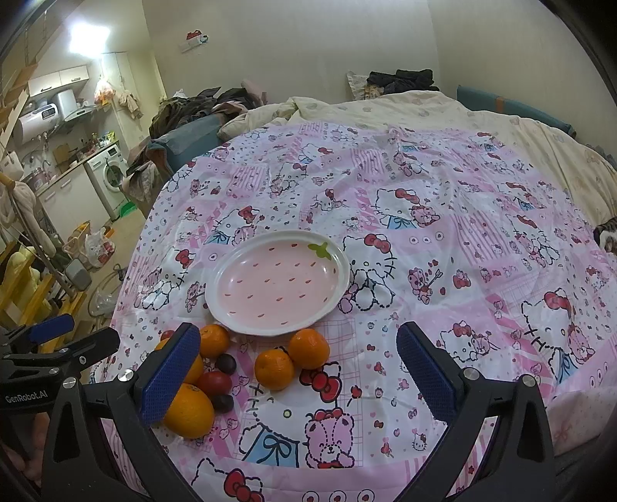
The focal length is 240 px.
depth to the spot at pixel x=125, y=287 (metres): 0.406
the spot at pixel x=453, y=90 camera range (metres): 1.018
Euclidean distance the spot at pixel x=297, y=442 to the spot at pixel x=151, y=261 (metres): 0.434
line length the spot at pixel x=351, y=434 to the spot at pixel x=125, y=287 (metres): 0.489
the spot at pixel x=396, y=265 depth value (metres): 0.307
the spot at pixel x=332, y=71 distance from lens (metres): 1.249
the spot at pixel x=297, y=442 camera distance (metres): 0.167
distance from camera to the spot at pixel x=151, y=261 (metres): 0.431
